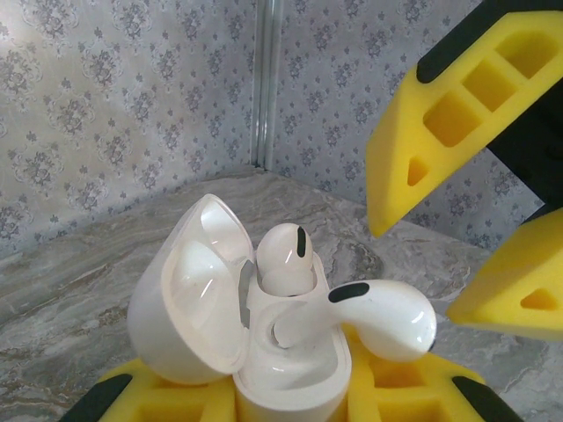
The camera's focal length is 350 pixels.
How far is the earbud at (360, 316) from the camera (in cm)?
6.7
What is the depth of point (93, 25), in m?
0.485
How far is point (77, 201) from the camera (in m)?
0.544
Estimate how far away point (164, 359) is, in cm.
5.7
